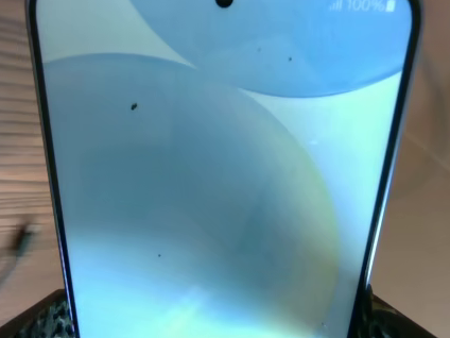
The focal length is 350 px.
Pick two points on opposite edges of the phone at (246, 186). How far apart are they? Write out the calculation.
True size ≈ 7.4 cm
Endpoints: (51, 186), (387, 186)
Apparent size = 387 - 51 = 336 px
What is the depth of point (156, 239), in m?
0.08
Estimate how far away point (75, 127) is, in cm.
7.0
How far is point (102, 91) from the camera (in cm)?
6.8
